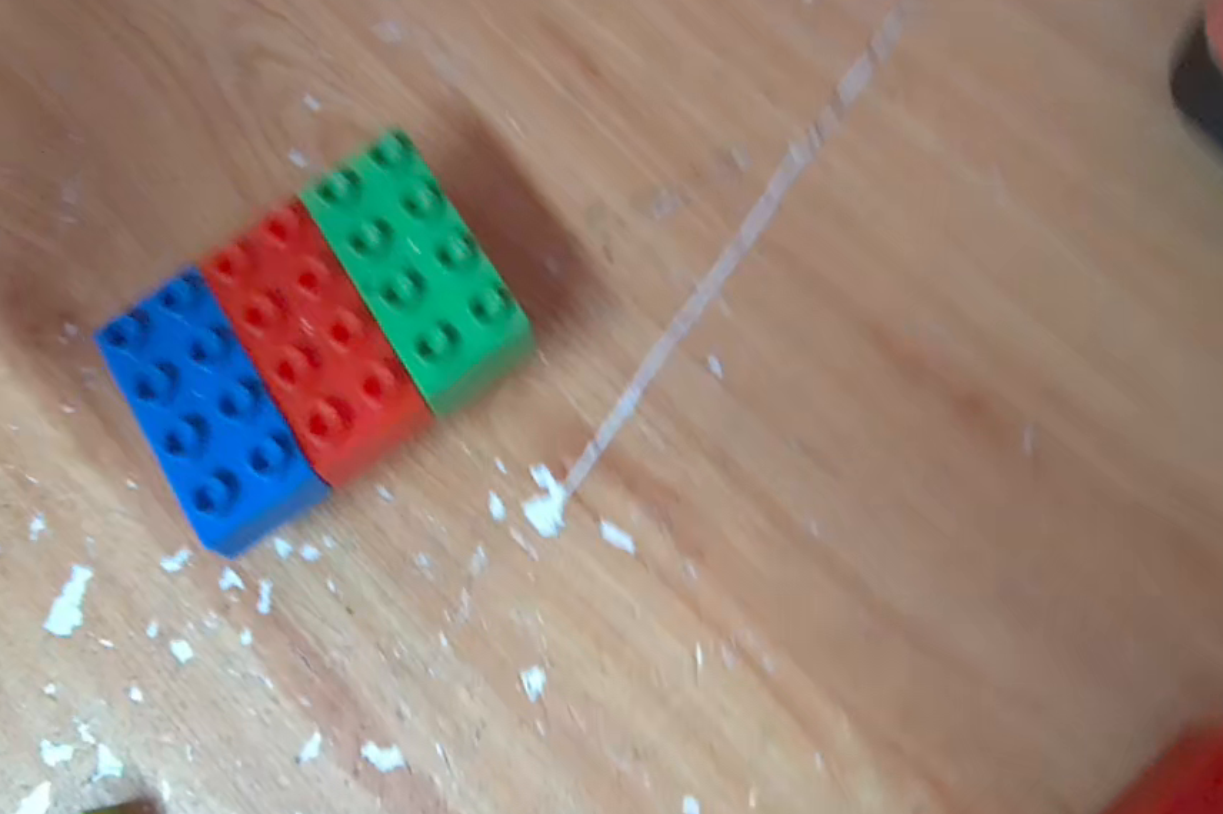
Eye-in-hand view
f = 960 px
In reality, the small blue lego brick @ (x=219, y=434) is 3 centimeters wide.
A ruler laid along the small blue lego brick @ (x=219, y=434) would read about 7 centimeters.
